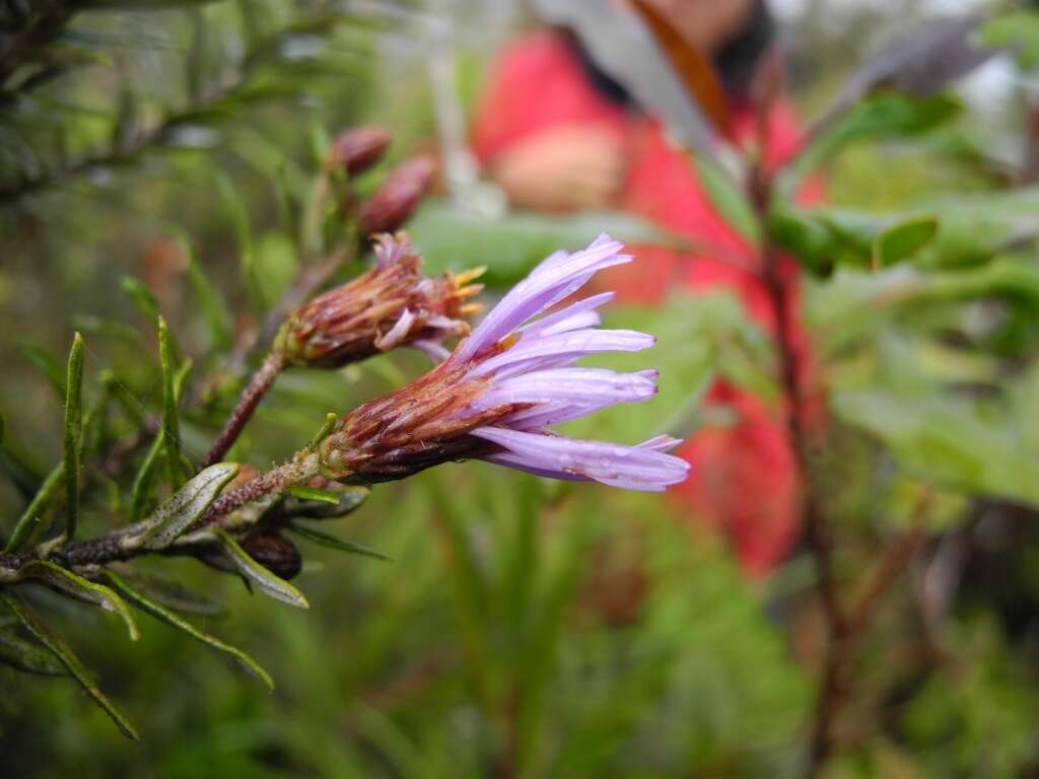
the serrated leaf at pixel (73, 434) camera depth ... 3.1 inches
depth reading for the flower head at pixel (514, 394) ... 3.1 inches
the purple ray petal at pixel (589, 458) or point (364, 145) in front ... the purple ray petal at pixel (589, 458)
